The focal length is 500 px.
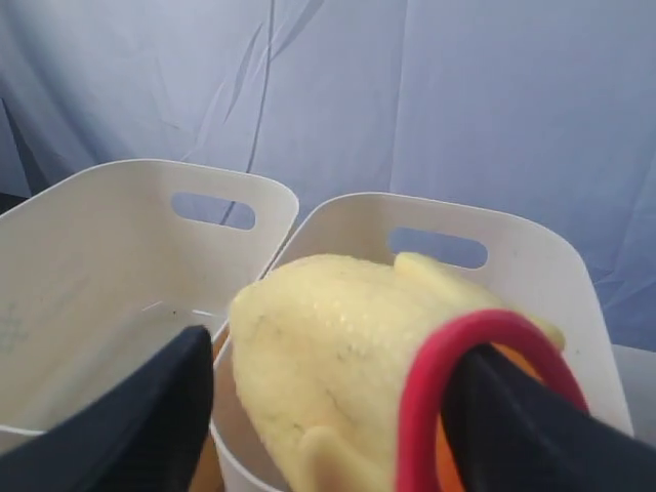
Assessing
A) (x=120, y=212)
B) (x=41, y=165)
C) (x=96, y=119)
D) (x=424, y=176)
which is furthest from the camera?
(x=41, y=165)

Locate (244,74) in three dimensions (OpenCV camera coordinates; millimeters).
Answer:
(-93, -172, 575)

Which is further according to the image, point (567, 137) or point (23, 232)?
point (567, 137)

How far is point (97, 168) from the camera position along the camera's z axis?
39.9 cm

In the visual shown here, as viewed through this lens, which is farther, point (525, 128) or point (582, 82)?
point (525, 128)

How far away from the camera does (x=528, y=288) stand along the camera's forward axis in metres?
0.354

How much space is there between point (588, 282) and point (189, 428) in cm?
26.5

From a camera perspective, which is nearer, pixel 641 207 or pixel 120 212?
pixel 120 212

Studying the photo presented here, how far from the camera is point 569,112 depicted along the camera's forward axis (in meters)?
0.488

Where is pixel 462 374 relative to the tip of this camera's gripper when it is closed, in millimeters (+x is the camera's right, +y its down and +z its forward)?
(28, -2, -18)

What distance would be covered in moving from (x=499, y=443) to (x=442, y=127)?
479 millimetres

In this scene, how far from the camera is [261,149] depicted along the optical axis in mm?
615

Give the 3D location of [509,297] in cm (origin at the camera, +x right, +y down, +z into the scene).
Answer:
(13.3, 5.3, 36.8)

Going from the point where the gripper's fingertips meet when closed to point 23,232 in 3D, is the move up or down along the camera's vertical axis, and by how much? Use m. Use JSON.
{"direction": "up", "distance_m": 0.027}

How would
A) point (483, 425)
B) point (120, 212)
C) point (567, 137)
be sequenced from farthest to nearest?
1. point (567, 137)
2. point (120, 212)
3. point (483, 425)

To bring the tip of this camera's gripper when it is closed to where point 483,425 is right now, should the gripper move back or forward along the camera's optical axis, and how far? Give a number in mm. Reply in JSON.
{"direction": "back", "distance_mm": 27}

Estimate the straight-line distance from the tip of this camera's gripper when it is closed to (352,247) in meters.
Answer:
0.273

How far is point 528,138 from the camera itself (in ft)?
1.681

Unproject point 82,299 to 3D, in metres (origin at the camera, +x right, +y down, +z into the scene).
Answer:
(-0.194, 0.059, 0.405)

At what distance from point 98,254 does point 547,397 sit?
15.66 inches

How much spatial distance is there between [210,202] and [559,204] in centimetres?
35.9

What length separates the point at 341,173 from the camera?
0.597 metres

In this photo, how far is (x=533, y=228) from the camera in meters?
0.353

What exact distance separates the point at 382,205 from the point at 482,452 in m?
0.297

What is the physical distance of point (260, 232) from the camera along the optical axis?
414mm

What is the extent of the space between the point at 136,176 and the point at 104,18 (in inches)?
11.63

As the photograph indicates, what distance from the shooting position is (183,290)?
471mm
